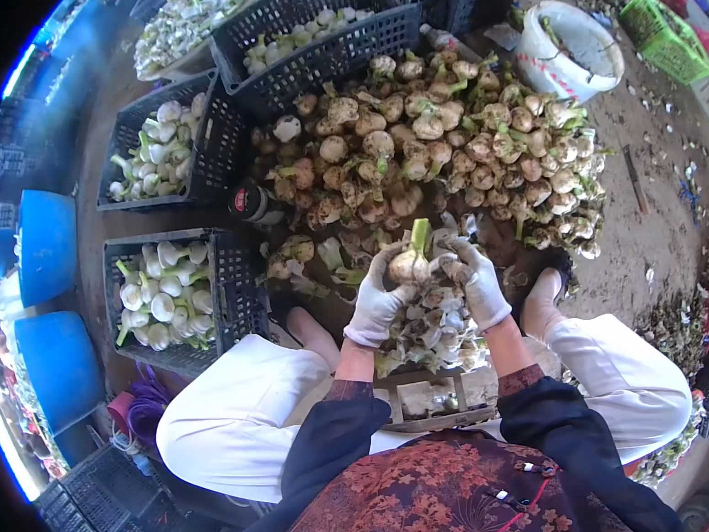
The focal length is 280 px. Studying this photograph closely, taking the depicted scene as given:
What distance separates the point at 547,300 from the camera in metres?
0.509

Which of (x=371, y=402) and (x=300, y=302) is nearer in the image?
(x=371, y=402)

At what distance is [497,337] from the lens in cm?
34.6

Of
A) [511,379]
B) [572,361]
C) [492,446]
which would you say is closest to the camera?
[492,446]

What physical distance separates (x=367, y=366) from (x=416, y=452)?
0.146m

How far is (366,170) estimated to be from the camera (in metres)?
0.512

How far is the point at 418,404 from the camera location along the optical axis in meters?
0.664

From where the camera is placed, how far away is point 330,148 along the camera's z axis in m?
0.526

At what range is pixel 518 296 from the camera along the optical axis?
583 mm

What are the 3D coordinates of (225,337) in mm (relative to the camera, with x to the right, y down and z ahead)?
(-257, 135, 500)

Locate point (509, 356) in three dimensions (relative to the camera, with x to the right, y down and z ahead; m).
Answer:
(0.211, 0.127, 0.334)

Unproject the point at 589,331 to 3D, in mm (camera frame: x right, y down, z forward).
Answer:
(429, 122, 378)

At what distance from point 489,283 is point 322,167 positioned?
40.7 centimetres

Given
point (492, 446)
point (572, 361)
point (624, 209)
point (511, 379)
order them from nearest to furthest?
point (492, 446)
point (511, 379)
point (572, 361)
point (624, 209)

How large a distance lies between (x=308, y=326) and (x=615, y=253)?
84.6cm

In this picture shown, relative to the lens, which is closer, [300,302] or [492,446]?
[492,446]

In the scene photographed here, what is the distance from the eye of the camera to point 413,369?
0.640 m

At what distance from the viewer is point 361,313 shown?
38.9cm

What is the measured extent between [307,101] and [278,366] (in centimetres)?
55.7

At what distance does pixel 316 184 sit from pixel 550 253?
565mm

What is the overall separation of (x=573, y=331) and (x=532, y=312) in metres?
0.119

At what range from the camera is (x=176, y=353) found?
592 mm

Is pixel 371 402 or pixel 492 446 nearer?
pixel 492 446
